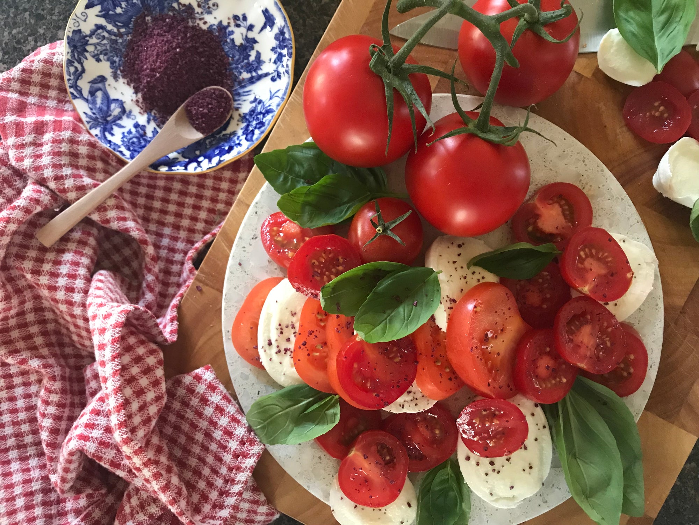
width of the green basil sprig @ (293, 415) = 3.2 cm
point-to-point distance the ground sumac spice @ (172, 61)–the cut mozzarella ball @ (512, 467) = 32.7 cm
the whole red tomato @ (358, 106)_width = 6.3 cm
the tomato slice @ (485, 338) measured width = 4.3 cm
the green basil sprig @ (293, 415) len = 5.2 cm
